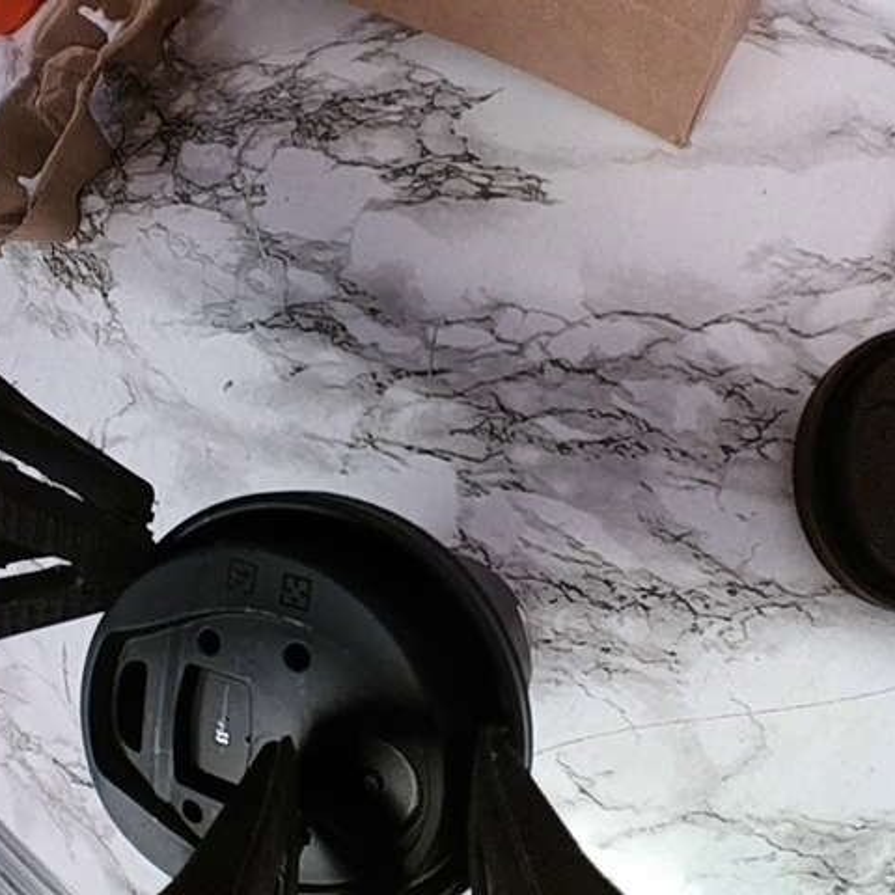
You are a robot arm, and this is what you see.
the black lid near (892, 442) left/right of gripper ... right
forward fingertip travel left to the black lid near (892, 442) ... 6.8 cm
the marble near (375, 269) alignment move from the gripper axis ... left 0.1 cm, up 4.2 cm
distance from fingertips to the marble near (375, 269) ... 18.6 cm
